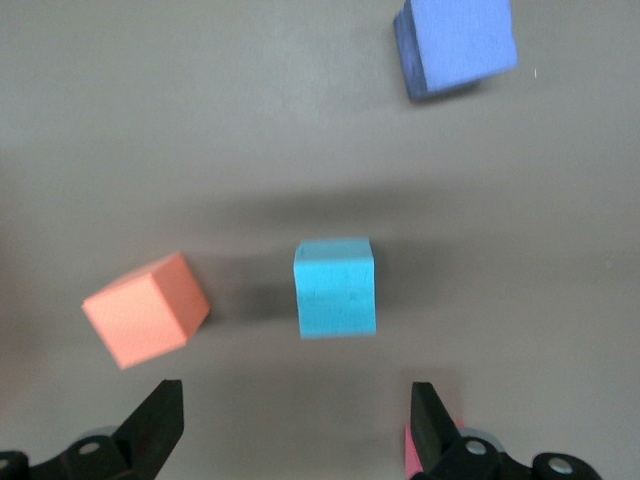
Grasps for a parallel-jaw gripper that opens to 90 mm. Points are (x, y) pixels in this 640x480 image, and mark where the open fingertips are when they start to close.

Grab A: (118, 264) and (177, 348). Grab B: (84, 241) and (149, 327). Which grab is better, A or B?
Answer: A

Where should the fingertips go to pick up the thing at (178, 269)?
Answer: [[102, 280], [201, 329]]

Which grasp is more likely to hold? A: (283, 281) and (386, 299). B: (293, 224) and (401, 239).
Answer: A

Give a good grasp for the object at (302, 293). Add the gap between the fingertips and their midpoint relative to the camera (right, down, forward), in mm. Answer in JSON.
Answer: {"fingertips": [[286, 286], [384, 282]], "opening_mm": 79, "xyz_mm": [10, 33, 316]}

